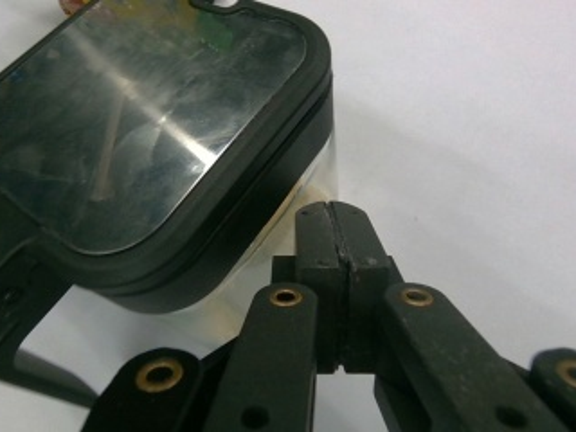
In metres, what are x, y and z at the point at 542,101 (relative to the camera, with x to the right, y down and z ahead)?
(0.115, -0.052, 0.173)

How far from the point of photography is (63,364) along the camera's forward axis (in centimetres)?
15.0

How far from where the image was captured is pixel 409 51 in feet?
0.660

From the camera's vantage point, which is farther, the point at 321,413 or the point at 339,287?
the point at 321,413

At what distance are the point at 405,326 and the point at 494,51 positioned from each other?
0.605 ft

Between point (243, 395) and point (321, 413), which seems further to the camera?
point (321, 413)

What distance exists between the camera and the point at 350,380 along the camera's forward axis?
13.1cm

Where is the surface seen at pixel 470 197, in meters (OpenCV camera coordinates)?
(0.074, -0.008, 0.156)

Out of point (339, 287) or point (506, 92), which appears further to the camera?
point (506, 92)

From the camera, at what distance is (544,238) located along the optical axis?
0.144 m

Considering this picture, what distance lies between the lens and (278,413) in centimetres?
4.6

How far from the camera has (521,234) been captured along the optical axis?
14.5cm

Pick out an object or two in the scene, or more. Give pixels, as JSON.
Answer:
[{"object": "lid", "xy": [132, 116]}]

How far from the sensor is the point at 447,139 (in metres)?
0.171

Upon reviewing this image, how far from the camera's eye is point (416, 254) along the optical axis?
148mm

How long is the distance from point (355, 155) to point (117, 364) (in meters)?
0.128

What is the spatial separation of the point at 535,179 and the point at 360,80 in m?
0.093
